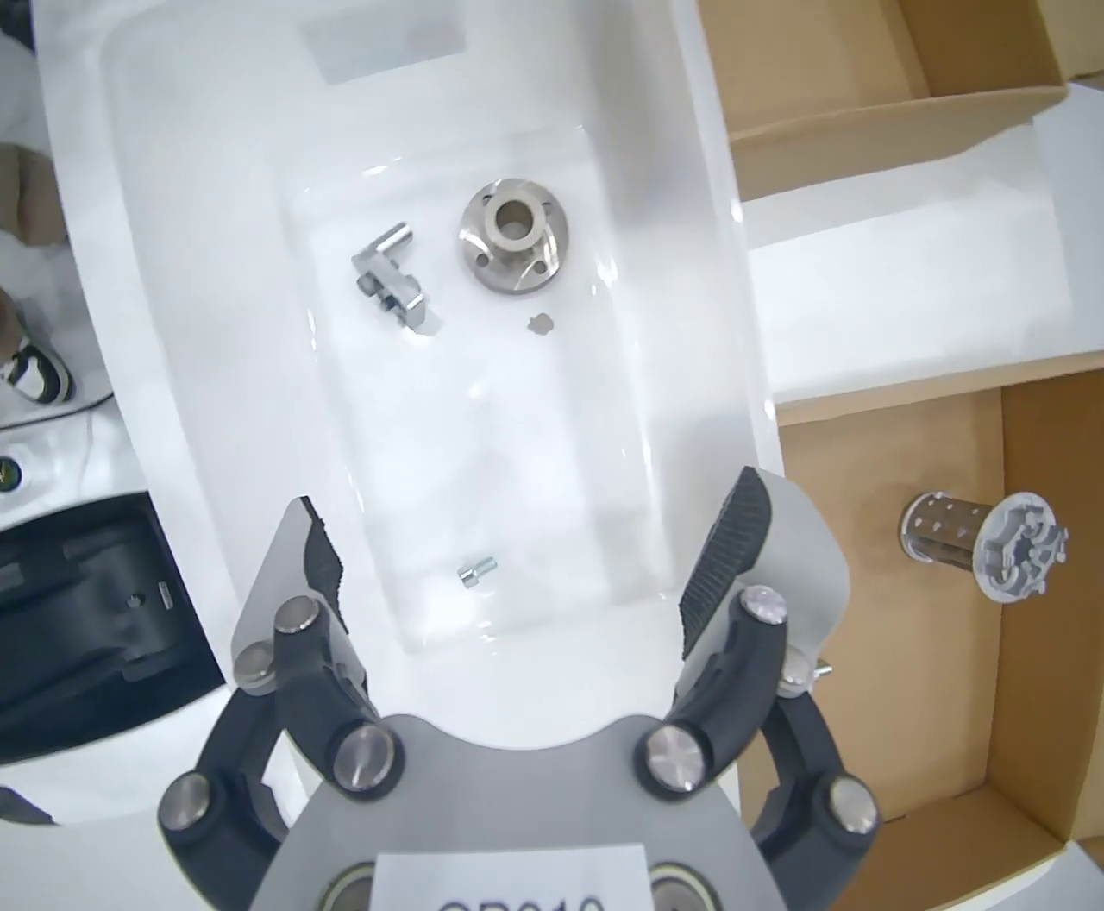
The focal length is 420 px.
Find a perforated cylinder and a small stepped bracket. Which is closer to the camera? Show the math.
Perforated cylinder: pixel (982, 544), depth ≈ 18.8 cm
Small stepped bracket: pixel (390, 276), depth ≈ 21.6 cm
Comparison: 18.8 < 21.6
Answer: perforated cylinder
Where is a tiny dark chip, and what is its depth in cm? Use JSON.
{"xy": [541, 323], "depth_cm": 23.3}
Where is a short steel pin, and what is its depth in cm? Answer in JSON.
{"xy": [478, 570], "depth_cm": 25.0}
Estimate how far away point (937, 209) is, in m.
0.23
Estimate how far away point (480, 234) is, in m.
0.21
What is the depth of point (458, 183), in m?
0.22
